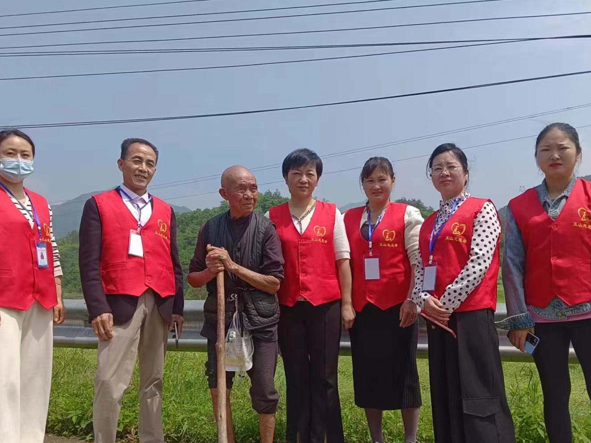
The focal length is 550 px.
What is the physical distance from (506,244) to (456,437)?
1.13 meters

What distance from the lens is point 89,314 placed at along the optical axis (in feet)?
10.9

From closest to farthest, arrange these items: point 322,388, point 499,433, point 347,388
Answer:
point 499,433 → point 322,388 → point 347,388

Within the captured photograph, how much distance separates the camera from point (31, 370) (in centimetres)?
327

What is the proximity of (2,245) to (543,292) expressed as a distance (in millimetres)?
3026

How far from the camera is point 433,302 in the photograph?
3059 mm

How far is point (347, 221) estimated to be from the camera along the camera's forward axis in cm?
379

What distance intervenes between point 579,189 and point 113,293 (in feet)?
9.05

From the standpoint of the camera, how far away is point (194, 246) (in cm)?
367

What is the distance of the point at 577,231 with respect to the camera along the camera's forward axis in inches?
116

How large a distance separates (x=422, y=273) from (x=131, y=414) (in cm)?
243

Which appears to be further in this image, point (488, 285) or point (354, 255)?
point (354, 255)

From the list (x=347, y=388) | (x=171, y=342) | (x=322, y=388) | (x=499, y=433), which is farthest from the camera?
(x=347, y=388)

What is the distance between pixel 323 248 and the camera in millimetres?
3561

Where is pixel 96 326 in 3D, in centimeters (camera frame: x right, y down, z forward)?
(-118, 62, 328)

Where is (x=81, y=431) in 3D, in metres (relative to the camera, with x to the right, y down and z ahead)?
(-1.63, 1.61, 4.20)

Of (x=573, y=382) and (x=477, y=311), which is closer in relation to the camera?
(x=477, y=311)

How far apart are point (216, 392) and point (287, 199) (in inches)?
53.5

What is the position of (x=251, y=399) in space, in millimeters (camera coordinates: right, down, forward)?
(-281, 1148, 3522)

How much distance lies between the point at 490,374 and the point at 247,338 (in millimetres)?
1427

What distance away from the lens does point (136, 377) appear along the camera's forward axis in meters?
4.50

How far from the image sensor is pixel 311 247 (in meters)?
3.54

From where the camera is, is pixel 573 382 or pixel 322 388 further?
pixel 573 382
